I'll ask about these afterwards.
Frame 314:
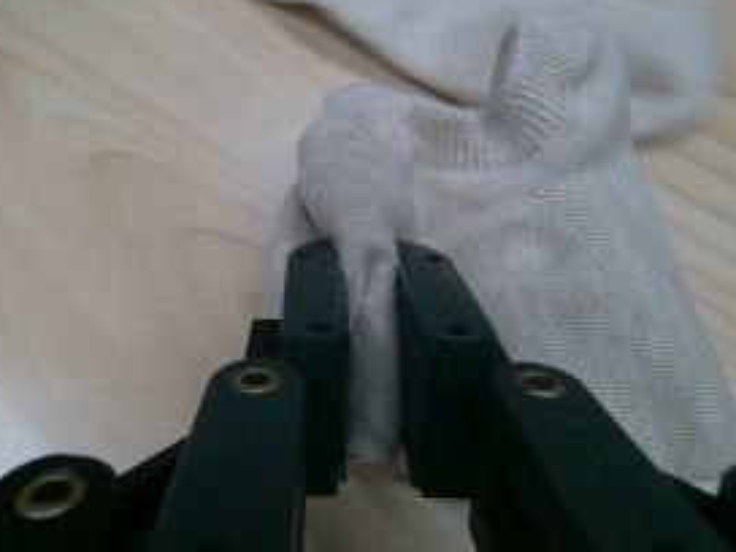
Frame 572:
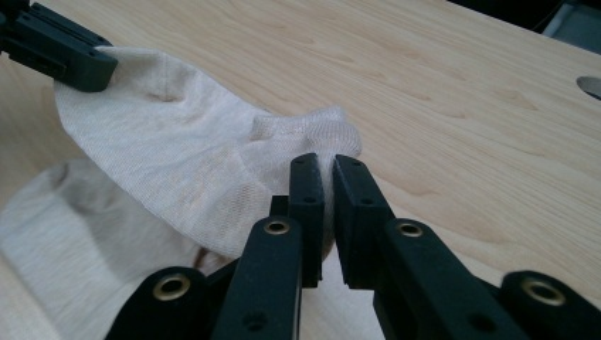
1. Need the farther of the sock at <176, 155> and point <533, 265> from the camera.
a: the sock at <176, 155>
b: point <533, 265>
b
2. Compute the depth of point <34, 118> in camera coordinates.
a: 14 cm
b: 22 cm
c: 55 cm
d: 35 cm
b
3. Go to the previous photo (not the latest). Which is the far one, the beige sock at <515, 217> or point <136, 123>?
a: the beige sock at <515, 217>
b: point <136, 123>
b
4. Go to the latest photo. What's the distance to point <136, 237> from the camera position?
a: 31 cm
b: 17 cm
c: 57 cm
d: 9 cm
b
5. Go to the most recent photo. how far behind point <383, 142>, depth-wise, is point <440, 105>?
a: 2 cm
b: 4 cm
b
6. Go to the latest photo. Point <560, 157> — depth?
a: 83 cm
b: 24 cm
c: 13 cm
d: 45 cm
b
